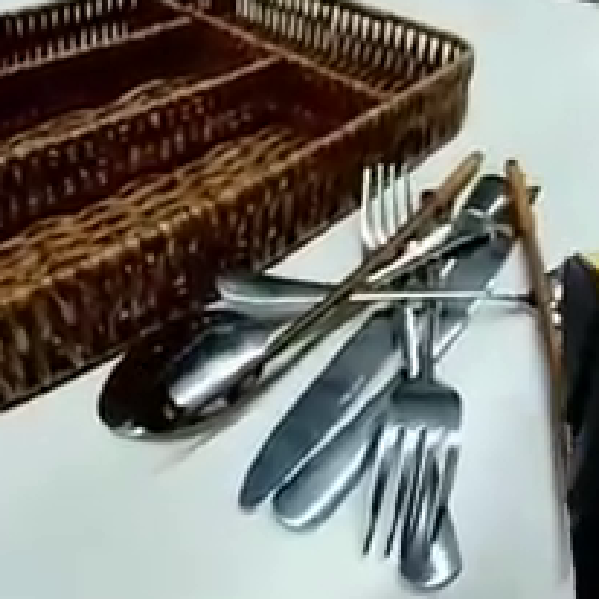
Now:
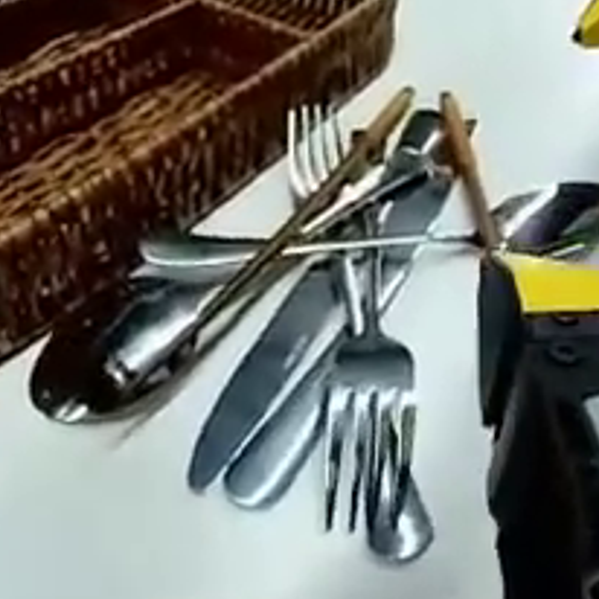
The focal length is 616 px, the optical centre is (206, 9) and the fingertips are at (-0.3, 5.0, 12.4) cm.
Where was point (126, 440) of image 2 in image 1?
[184, 459]
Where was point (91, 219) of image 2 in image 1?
[175, 253]
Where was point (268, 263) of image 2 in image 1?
[335, 306]
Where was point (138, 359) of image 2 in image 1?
[201, 386]
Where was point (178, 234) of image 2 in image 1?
[252, 274]
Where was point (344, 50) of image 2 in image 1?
[421, 114]
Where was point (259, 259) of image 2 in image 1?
[327, 302]
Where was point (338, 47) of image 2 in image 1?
[415, 110]
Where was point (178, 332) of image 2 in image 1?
[244, 364]
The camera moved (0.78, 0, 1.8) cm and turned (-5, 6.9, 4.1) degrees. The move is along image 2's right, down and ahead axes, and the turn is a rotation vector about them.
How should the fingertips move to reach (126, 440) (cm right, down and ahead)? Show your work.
Same point in image 1: (184, 459)
Lens distortion: too large to triangulate
Estimated depth: about 15.8 cm
Right of the camera: about -2.5 cm
Down from the camera: about 13.6 cm
From the fingertips = (right, down, depth) - fingertips = (-2.5, 13.6, 15.8) - (-0.3, 5.0, 12.4) = (-2.2, 8.6, 3.4) cm
Between the fingers? no
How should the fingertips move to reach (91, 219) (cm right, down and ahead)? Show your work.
Same point in image 1: (175, 253)
Lens distortion: too large to triangulate
Estimated depth: about 20.3 cm
Right of the camera: about -4.0 cm
Down from the camera: about 7.3 cm
From the fingertips = (right, down, depth) - fingertips = (-4.0, 7.3, 20.3) - (-0.3, 5.0, 12.4) = (-3.7, 2.3, 7.9) cm
Between the fingers? no
